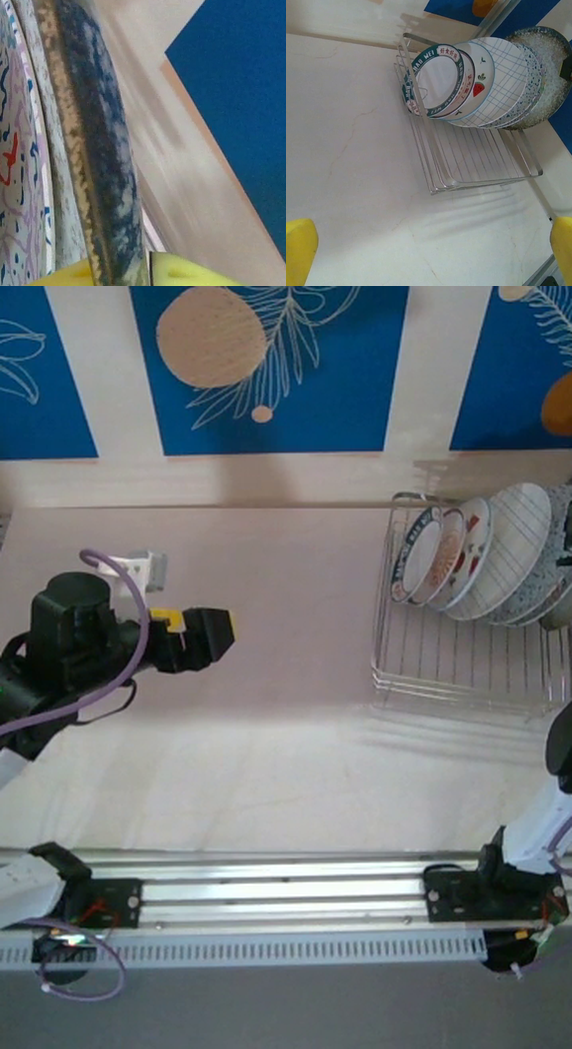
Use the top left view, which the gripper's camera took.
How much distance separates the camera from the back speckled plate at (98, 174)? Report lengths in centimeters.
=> It's 5.5 cm away.
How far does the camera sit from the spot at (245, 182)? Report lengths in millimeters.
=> Somewhere near 262 mm.
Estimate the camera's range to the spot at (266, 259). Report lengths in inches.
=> I'd estimate 10.9 in.
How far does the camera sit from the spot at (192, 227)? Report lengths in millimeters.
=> The spot at (192, 227) sits about 349 mm away.
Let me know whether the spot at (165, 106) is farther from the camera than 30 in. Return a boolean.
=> false
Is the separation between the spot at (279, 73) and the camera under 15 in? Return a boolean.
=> true
